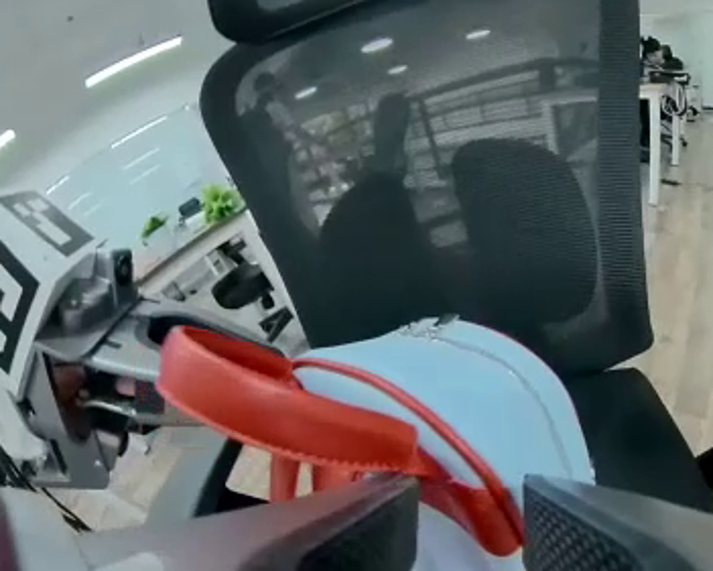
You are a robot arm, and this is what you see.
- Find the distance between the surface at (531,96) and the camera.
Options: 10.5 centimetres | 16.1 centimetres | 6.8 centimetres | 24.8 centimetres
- 24.8 centimetres
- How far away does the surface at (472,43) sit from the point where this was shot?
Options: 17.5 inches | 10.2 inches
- 10.2 inches
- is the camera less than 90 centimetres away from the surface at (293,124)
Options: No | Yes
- Yes
